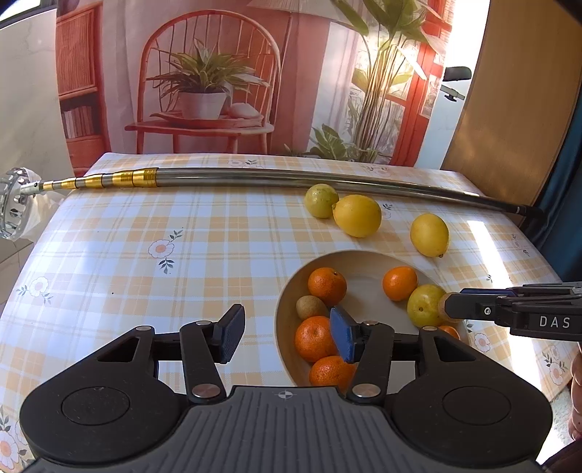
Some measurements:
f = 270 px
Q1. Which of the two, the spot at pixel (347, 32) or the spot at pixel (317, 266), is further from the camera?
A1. The spot at pixel (347, 32).

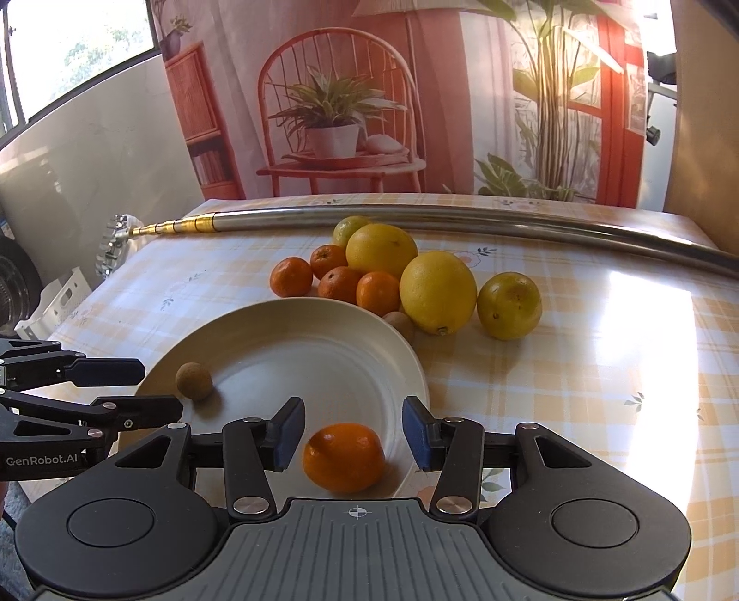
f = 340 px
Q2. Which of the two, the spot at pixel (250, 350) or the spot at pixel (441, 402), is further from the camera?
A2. The spot at pixel (250, 350).

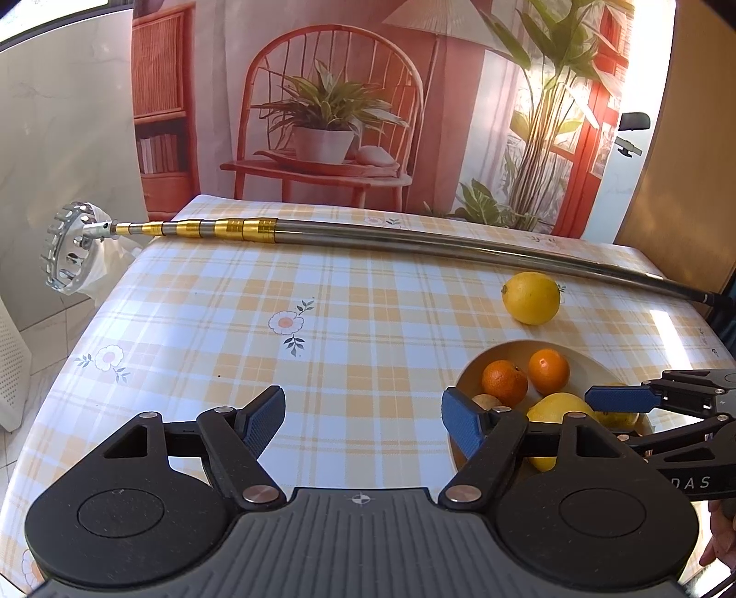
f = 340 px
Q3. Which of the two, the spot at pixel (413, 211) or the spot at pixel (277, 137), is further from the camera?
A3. The spot at pixel (413, 211).

